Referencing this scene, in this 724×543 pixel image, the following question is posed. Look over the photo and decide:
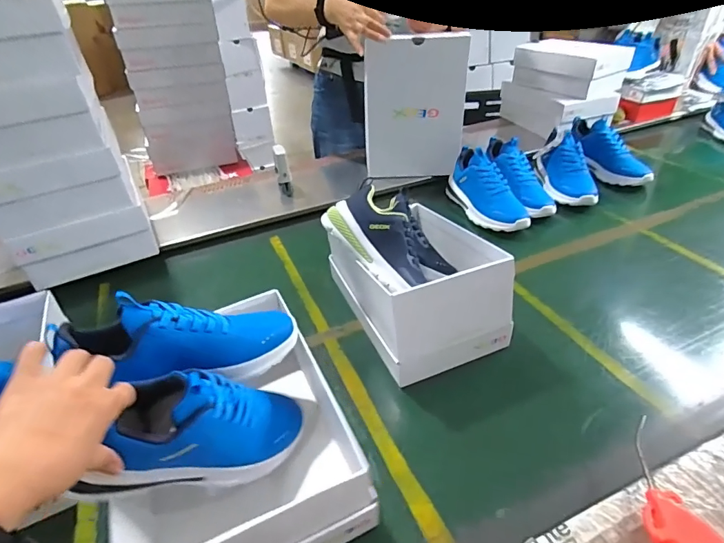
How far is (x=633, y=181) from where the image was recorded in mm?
1058

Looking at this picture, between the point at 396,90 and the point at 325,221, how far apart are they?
1.672 feet

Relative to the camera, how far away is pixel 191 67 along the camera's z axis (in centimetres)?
145.0

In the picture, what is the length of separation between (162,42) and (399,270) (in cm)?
125.8

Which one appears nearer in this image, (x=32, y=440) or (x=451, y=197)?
(x=32, y=440)

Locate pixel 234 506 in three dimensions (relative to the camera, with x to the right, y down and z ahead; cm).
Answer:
(-15.0, 27.5, 50.3)

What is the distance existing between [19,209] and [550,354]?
36.10 inches

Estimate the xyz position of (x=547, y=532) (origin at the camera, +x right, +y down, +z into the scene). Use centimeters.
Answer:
(18.7, 26.3, 43.2)

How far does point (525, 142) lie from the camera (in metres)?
1.395

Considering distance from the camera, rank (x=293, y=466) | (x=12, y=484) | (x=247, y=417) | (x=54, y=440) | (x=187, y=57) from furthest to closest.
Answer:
(x=187, y=57) → (x=293, y=466) → (x=247, y=417) → (x=54, y=440) → (x=12, y=484)

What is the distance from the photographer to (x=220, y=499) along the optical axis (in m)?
0.508

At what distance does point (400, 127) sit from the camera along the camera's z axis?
1.050 metres

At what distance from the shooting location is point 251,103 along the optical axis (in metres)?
2.174

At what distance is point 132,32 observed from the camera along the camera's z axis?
4.315 ft

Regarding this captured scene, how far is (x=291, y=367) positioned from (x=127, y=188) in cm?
47.5

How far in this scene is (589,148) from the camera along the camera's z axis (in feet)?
3.726

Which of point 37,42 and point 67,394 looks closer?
point 67,394

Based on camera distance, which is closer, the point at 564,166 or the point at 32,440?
the point at 32,440

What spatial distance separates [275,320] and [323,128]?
949mm

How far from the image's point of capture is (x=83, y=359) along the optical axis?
0.346 metres

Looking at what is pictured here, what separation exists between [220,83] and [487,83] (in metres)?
1.086

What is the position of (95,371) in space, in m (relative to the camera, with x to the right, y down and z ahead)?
(-0.211, 0.079, 0.338)

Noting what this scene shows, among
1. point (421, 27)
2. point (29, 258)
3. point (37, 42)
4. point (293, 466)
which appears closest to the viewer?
point (293, 466)
